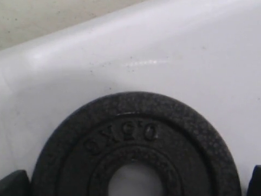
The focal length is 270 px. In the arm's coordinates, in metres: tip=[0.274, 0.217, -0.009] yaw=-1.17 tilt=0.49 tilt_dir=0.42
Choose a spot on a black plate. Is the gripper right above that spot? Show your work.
Black plate: at (135, 189)
Where the gripper would land: (142, 192)
Gap right in the picture: about -0.003 m
Gap up in the picture: about 0.001 m
Picture right, in the arm's axes = (cos(yaw), sin(yaw)) = (cos(-1.17), sin(-1.17)) = (0.390, -0.921)
Picture up, in the arm's axes = (-sin(yaw), cos(yaw)) = (0.921, 0.390)
Move = gap right * picture right + gap up * picture up = -0.003 * (0.390, -0.921) + 0.001 * (0.921, 0.390) = (0.000, 0.003) m
New position = tip + move = (0.274, 0.217) + (0.000, 0.003) = (0.274, 0.220) m
Length of the move = sqrt(0.000^2 + 0.003^2) = 0.003 m
Lined up (within 0.02 m)? 0.003 < 0.02, so yes
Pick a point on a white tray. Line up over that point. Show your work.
White tray: at (210, 70)
Where the gripper would land: (142, 192)
Gap right in the picture: about 0.032 m
Gap up in the picture: about 0.058 m
Picture right, in the arm's axes = (cos(yaw), sin(yaw)) = (cos(-1.17), sin(-1.17)) = (0.390, -0.921)
Picture up, in the arm's axes = (-sin(yaw), cos(yaw)) = (0.921, 0.390)
Move = gap right * picture right + gap up * picture up = 0.032 * (0.390, -0.921) + 0.058 * (0.921, 0.390) = (0.066, -0.007) m
New position = tip + move = (0.274, 0.217) + (0.066, -0.007) = (0.340, 0.210) m
Length of the move = sqrt(0.066^2 + (-0.007)^2) = 0.066 m
Lined up before moving (within 0.02 m)? 0.066 >= 0.02, so no
